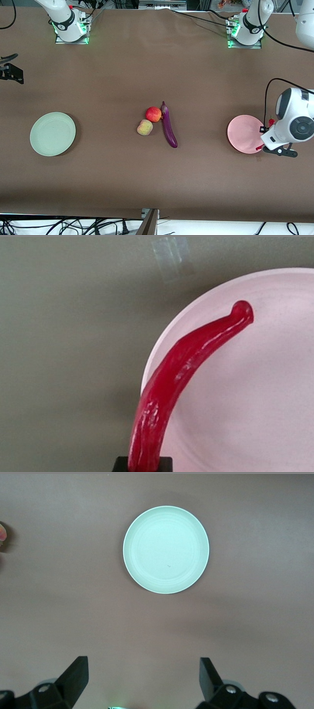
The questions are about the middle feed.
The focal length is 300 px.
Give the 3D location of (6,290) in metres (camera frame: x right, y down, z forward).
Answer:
(-0.122, -0.052, 0.244)

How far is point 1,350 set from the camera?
264 mm

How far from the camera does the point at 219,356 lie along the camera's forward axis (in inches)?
8.79

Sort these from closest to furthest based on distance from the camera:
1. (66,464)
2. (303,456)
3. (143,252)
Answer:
(143,252)
(303,456)
(66,464)

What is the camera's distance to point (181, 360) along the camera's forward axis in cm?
14.2

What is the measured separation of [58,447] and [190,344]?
204mm

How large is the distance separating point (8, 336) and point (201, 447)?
188mm

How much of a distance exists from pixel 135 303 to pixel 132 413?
95 millimetres

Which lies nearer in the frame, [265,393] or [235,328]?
[235,328]

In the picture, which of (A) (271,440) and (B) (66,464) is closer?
(A) (271,440)

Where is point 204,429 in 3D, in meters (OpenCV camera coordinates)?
(0.039, 0.061, 0.239)

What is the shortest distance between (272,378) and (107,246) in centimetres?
15.6

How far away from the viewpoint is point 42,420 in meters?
0.28

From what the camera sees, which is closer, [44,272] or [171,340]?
[171,340]

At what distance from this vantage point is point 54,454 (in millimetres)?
291

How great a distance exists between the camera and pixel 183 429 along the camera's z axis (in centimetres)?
23.6

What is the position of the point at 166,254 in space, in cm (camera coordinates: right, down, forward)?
(0.7, -7.1, 21.3)

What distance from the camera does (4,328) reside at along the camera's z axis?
0.839 feet

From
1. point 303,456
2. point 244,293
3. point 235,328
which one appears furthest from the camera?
point 303,456

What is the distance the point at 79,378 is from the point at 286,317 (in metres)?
0.17

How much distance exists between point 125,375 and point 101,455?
0.09 meters

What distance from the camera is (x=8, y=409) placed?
0.930ft

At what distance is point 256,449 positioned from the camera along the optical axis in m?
0.24
